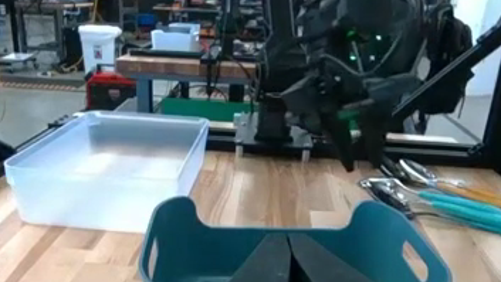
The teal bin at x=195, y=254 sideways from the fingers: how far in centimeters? 5.7 centimeters left
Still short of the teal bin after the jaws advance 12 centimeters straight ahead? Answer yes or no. Yes
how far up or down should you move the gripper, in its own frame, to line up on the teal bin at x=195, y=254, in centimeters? 14.9 centimeters down
